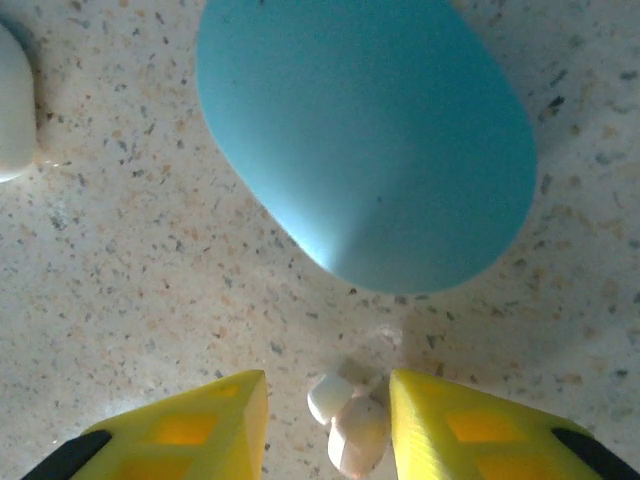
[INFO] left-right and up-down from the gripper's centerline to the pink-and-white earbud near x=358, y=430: 0.3 in right and 0.5 in down.
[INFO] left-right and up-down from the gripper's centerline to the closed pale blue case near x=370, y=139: 0.3 in right and 2.2 in up.
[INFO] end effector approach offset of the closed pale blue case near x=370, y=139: 0.4 in.
